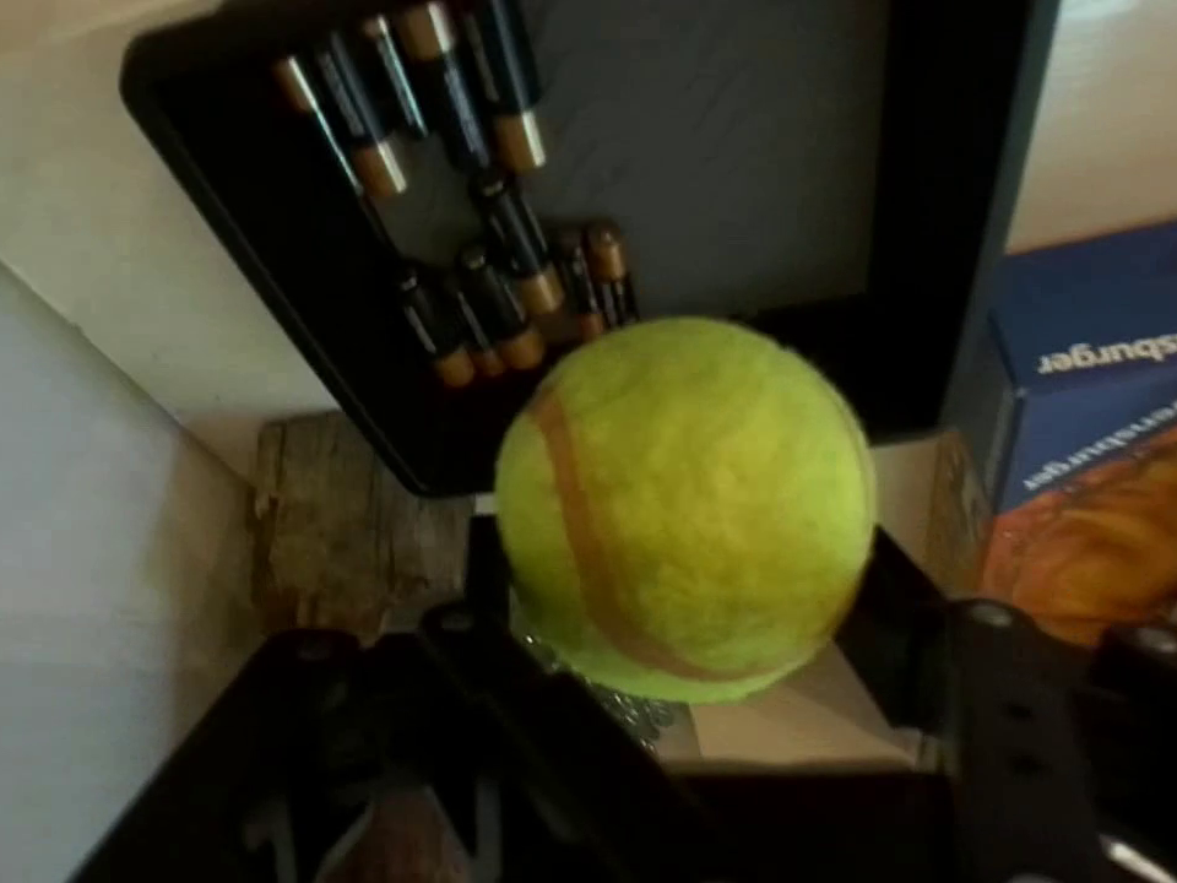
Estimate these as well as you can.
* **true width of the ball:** 0.06 m
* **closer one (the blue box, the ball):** the ball
